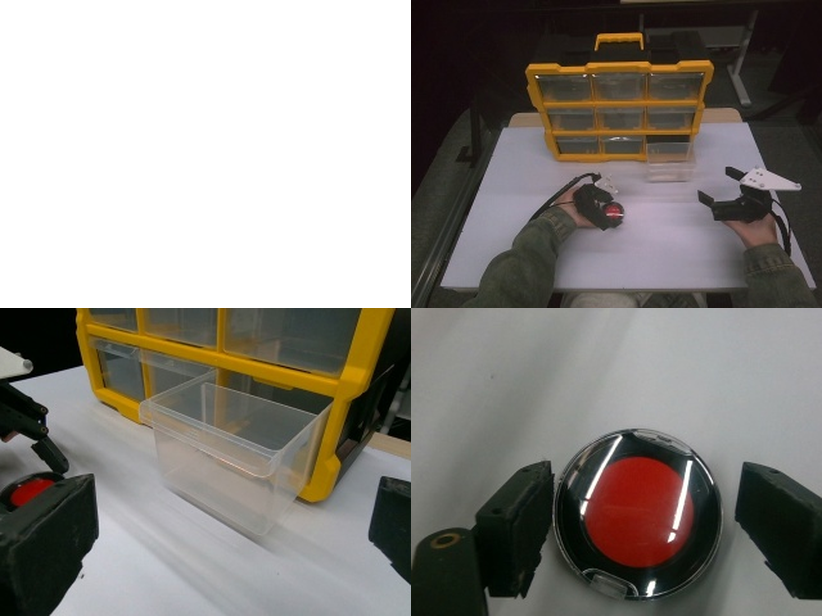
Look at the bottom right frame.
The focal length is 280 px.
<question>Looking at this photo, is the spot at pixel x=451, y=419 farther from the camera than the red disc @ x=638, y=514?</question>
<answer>yes</answer>
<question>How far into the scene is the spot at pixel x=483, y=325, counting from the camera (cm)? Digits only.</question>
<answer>13.8</answer>
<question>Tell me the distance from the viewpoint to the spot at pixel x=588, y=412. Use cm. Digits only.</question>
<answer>12.5</answer>
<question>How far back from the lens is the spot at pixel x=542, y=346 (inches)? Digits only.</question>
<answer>5.3</answer>
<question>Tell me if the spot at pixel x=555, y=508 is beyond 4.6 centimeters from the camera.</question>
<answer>yes</answer>
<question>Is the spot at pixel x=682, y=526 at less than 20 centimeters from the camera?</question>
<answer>yes</answer>
